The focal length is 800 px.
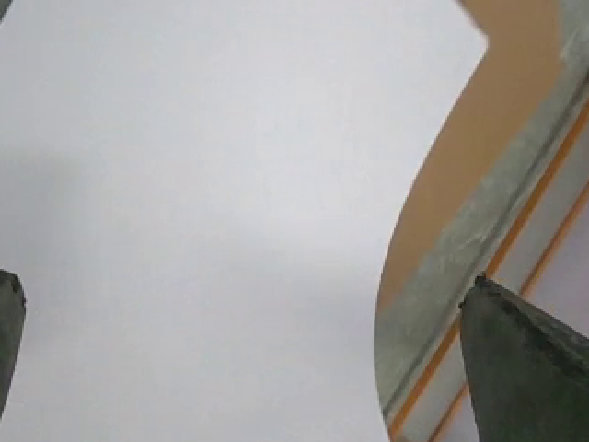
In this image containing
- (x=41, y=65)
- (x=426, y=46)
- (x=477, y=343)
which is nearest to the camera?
(x=477, y=343)

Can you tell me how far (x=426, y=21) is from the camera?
461 mm

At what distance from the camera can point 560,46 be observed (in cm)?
70.0

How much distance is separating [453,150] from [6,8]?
16.71 inches

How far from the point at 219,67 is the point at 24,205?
0.359 ft

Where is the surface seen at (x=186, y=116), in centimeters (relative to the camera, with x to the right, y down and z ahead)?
(-5.0, -4.8, 36.6)

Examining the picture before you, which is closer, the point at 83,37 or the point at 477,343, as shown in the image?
the point at 477,343

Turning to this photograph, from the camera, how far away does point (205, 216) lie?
0.39 meters

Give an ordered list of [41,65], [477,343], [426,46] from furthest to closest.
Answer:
[426,46] > [41,65] > [477,343]

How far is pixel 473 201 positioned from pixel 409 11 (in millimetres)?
318

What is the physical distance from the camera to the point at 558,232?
956mm

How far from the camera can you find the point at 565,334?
4.39 inches

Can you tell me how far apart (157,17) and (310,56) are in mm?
95

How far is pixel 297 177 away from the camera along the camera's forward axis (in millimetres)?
426

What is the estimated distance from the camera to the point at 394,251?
0.65m

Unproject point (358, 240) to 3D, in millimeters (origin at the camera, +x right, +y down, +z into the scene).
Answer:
(37, 11, 477)

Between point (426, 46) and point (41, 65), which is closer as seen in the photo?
point (41, 65)

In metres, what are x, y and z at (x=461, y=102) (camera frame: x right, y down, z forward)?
(0.125, -0.090, 0.603)

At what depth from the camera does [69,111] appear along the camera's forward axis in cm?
32.3

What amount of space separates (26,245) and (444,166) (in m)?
0.39

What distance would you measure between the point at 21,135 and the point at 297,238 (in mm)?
173

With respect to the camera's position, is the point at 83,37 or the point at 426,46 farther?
the point at 426,46

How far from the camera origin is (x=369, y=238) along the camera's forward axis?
1.590 ft
